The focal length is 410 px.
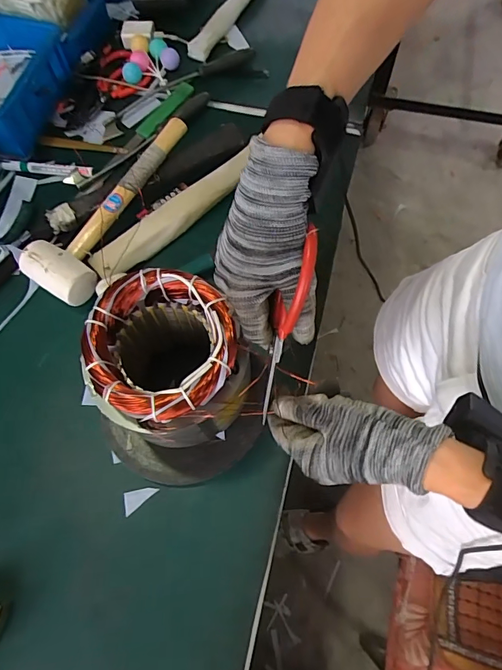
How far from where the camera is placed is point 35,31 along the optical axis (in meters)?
0.622

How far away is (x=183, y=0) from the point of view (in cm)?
70.7

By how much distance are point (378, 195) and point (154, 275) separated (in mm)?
1285

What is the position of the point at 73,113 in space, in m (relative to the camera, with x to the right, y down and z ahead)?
(-0.277, -0.344, 0.644)

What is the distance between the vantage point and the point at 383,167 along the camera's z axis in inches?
57.36

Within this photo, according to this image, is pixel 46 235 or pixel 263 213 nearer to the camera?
pixel 263 213

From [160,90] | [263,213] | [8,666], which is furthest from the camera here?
[160,90]

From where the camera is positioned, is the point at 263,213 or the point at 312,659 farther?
the point at 312,659

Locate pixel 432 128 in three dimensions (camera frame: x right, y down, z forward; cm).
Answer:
(68.5, -77.9, 156.5)

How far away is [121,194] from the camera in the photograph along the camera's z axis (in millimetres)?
551

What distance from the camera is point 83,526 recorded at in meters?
0.455

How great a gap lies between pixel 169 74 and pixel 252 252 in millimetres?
531

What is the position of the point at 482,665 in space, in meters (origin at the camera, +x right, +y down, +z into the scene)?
(0.308, 0.439, 0.551)

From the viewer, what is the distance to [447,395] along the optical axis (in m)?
0.400

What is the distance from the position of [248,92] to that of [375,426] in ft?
1.950

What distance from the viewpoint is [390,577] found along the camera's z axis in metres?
1.042

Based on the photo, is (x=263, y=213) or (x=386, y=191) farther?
(x=386, y=191)

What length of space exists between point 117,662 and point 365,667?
867 mm

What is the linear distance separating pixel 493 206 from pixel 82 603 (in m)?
1.661

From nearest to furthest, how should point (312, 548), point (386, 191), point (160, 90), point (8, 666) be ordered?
1. point (8, 666)
2. point (160, 90)
3. point (312, 548)
4. point (386, 191)

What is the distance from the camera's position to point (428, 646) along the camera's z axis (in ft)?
1.839

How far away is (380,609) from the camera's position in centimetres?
102.1

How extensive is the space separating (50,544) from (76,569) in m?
0.040
